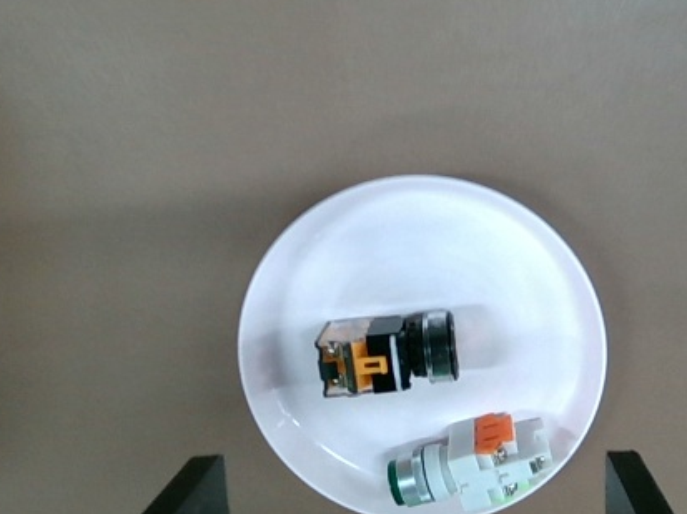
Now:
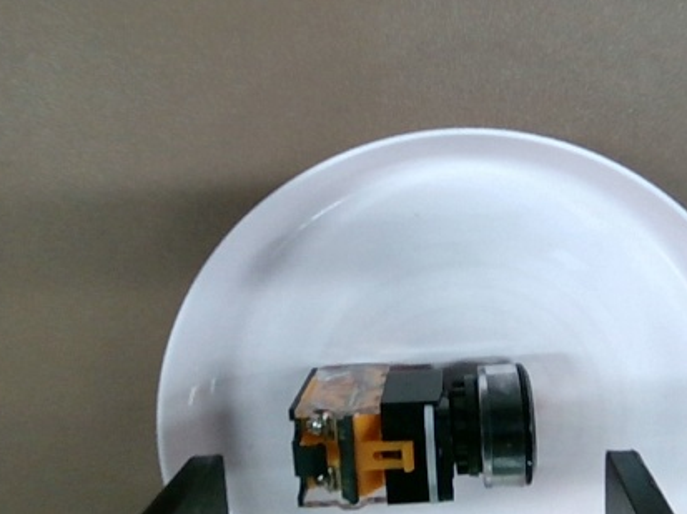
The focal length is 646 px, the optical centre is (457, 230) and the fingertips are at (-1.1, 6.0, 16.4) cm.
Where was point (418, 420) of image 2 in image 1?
[387, 343]
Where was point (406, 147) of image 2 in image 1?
[377, 187]
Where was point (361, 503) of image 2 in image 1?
[359, 393]
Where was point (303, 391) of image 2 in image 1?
[322, 333]
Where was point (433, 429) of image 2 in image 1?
[395, 349]
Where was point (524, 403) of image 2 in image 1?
[449, 333]
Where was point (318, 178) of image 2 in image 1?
[326, 208]
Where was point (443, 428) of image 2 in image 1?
[402, 348]
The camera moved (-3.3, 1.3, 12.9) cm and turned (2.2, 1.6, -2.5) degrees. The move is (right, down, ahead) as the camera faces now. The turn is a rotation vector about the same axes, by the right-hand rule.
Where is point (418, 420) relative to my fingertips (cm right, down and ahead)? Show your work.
Same point in image 1: (387, 343)
Lens distortion: small
Without the rotation = (387, 343) rotated by (-2.2, -1.6, 2.5) degrees = (363, 366)
Shift in x = 363 - 418 = -55 px
Pixels from centre = 363 - 457 = -94 px
Depth = (focal length * move right - pixels from centre * move ahead) / shift = (646 * (-3.3) - (-94) * 12.9) / (-55) = (-2131.8 - (-1212.6)) / (-55) = -919.2 / (-55) = 16.7 cm
Right of the camera = (x - centre x) * depth / focal length = (418 - 457) * 16.7 / 646 = -1.0 cm
Down from the camera = (y - centre y) * depth / focal length = (420 - 230) * 16.7 / 646 = 4.9 cm
Offset = (right, down, depth) - fingertips = (-1.0, 4.9, 16.7) - (-1.1, 6.0, 16.4) = (0.1, -1.1, 0.3) cm
Between the fingers? maybe
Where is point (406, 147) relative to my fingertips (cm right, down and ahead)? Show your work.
Same point in image 1: (377, 187)
Lens distortion: small
Without the rotation = (377, 187) rotated by (-2.2, -1.6, 2.5) degrees = (360, 208)
Shift in y = 208 - 147 = 61 px
Pixels from centre = 208 - 230 = -22 px
Depth = (focal length * move down - pixels from centre * move ahead) / shift = (646 * 1.3 - (-22) * 12.9) / 61 = (839.8 - (-283.8)) / 61 = 1123.6 / 61 = 18.4 cm
Right of the camera = (x - centre x) * depth / focal length = (406 - 457) * 18.4 / 646 = -1.5 cm
Down from the camera = (y - centre y) * depth / focal length = (147 - 230) * 18.4 / 646 = -2.4 cm
Offset = (right, down, depth) - fingertips = (-1.5, -2.4, 18.4) - (-1.1, 6.0, 16.4) = (-0.4, -8.4, 2.0) cm
Between the fingers? no
